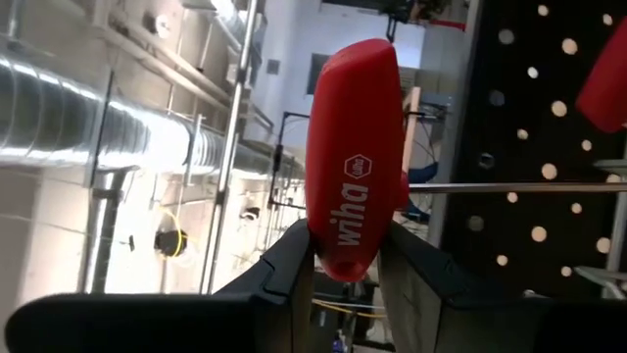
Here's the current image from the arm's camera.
1. How much distance separates the camera from the surface at [140, 210]? No need to be exact. Write numbers in words.
Three hundred five centimetres
2. How much distance separates the camera from the surface at [215, 47]? No need to be exact. Write numbers in words.
Three hundred eighty-nine centimetres
3. How much distance separates the camera from the surface at [376, 196]? No need to be exact. Write numbers in words.
Eight centimetres
4. How much distance separates the camera from the surface at [387, 165]? No need to be exact. Write numbers in words.
Eight centimetres
5. How much distance separates the camera from the surface at [475, 170]? No need to be exact. Write numbers in words.
Fourteen centimetres
6. How much distance separates the camera from the surface at [266, 32]? No need to be exact. Write numbers in words.
Four hundred fifty-three centimetres
7. What's the distance from my viewpoint to the surface at [308, 29]? No need to be exact. Write numbers in words.
Four hundred fifty-two centimetres
8. Distance, the surface at [475, 170] to the surface at [215, 47]? No need to be exact. Write numbers in words.
Four hundred twenty-nine centimetres
